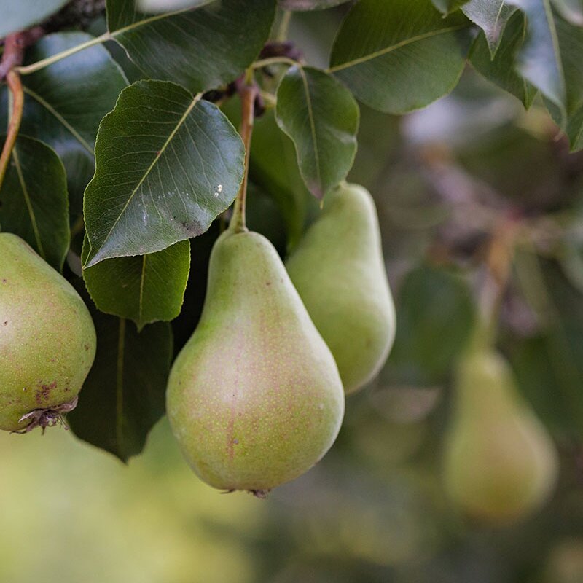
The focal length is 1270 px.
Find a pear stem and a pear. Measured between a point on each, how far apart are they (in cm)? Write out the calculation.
Pear stem: at (13, 127), depth: about 45.2 cm
Pear: at (253, 377), depth: about 44.2 cm
Gap across the image: about 12.3 cm
Depth gap = 45.2 - 44.2 = 1.0 cm
Straight-line distance = sqrt(gap across the image^2 + depth gap^2) = sqrt(12.3^2 + 1.0^2) = 12.3 cm
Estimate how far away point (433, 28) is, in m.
0.472
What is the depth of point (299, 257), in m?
0.526
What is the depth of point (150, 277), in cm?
43.9
